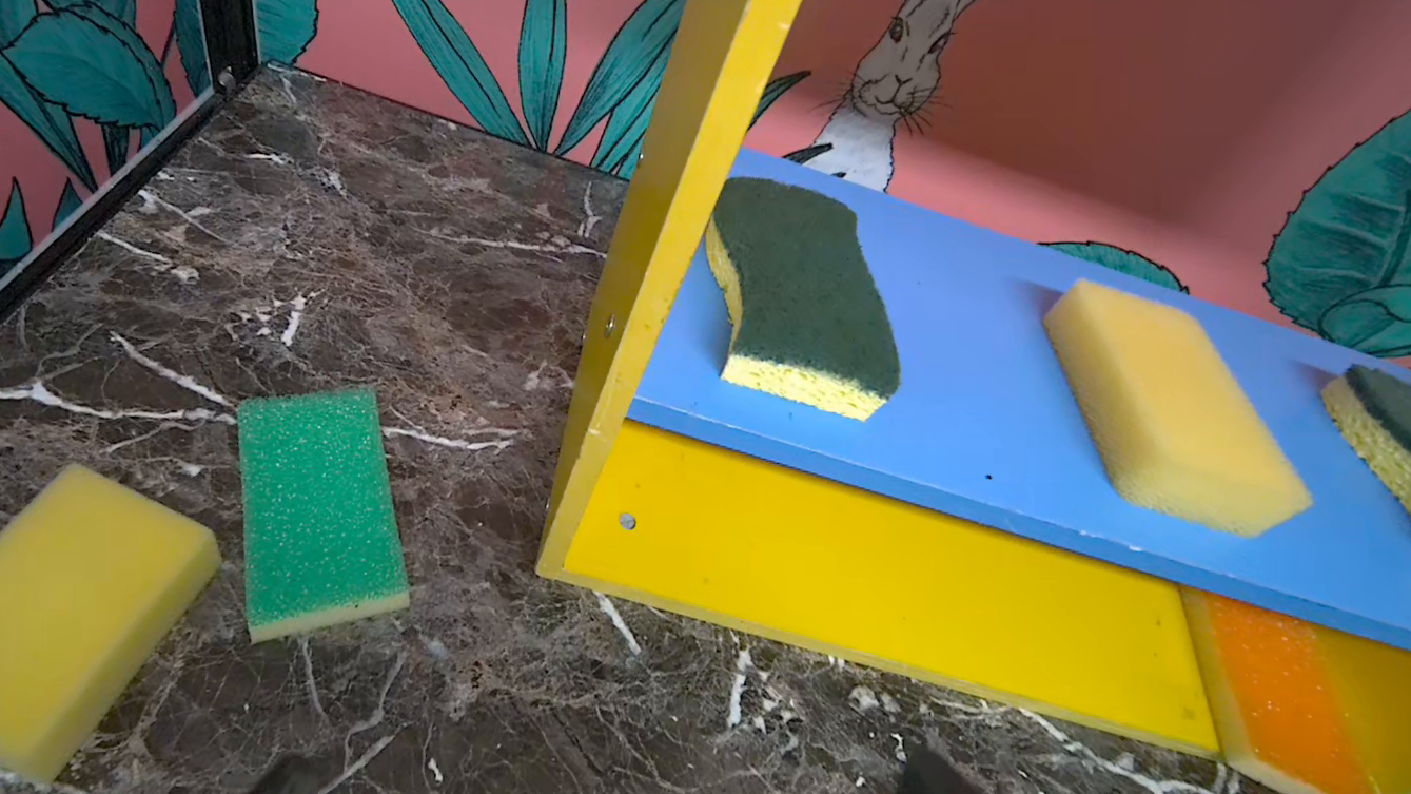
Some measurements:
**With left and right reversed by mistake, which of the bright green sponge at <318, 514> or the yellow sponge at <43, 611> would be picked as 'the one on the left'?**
the bright green sponge

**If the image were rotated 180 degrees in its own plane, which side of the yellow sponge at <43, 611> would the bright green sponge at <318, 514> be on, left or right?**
left

